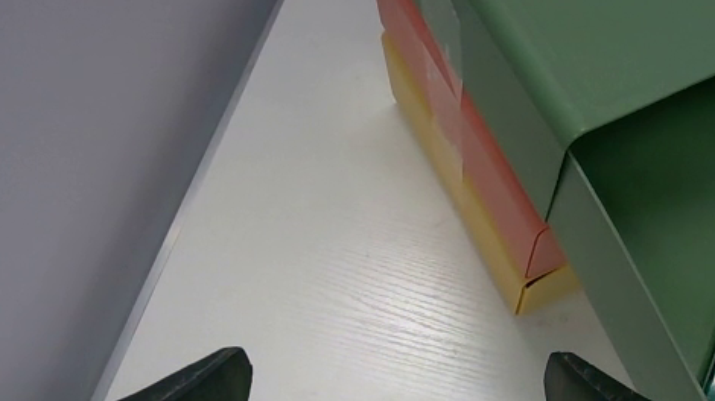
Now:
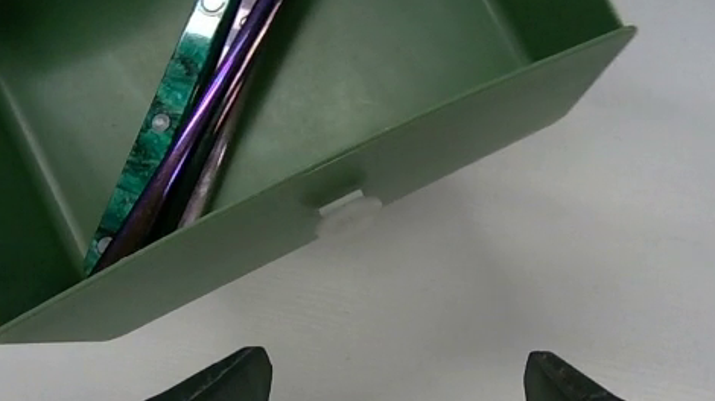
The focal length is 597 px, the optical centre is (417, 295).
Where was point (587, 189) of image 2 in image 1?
out of view
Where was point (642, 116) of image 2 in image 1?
out of view
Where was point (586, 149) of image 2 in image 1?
out of view
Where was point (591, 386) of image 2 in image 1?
on the gripper
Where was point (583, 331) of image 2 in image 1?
out of view
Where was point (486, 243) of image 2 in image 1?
out of view
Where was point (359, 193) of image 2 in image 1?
out of view
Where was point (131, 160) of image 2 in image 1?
out of view
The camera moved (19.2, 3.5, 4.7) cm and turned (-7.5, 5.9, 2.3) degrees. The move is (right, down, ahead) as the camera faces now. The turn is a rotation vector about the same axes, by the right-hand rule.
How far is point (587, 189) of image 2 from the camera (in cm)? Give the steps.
In image 1: out of view, so can't triangulate
Depth by eye ~ 35.9 cm
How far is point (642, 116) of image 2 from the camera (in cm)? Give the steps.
In image 1: out of view, so can't triangulate
Depth by eye ~ 36.9 cm
